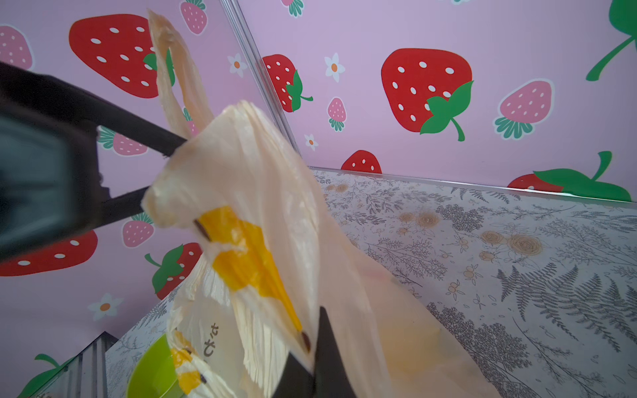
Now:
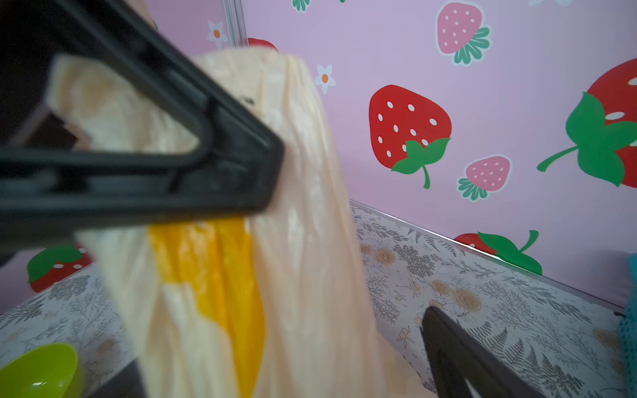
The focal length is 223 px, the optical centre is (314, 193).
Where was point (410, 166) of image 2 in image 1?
[438, 123]
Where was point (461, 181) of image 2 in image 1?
[498, 122]
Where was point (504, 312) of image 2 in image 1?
[573, 250]
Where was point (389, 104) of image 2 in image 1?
[400, 69]
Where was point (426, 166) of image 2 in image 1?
[455, 118]
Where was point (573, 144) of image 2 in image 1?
[626, 37]
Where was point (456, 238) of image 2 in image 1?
[509, 184]
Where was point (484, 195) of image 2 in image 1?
[528, 129]
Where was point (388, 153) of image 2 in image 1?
[412, 118]
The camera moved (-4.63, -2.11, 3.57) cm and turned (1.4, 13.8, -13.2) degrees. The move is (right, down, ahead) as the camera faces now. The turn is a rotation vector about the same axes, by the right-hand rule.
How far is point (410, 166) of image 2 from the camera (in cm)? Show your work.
Match in image 1: (438, 123)
Lens distortion: small
Without the rotation = (438, 123) rotated by (-1.4, -13.8, 13.2) degrees = (385, 157)
Disparity in x = 385 - 410 = -25 px
Pixels from centre = 385 - 314 = 71 px
Depth = (focal length * move right - pixels from centre * move ahead) / disparity = (223 * (-4.63) - 71 * 3.57) / (-25) = (-1032.49 - 253.47) / (-25) = -1285.96 / (-25) = 51.4 cm
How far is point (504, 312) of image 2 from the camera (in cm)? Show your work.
Match in image 1: (573, 250)
Lens distortion: small, but non-square pixels can throw off triangulation
Depth ≈ 35.6 cm
